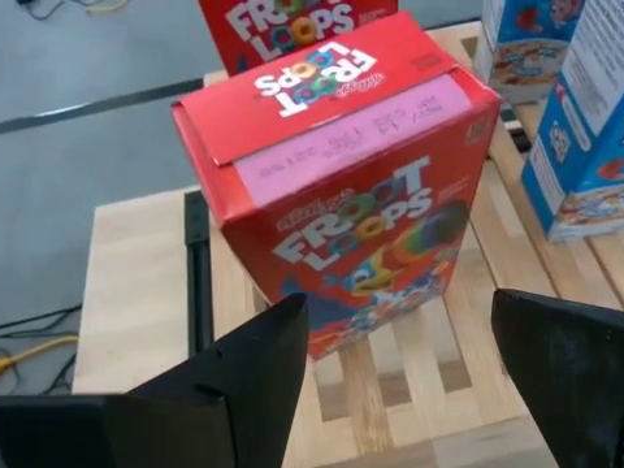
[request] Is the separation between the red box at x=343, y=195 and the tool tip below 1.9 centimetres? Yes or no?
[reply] no
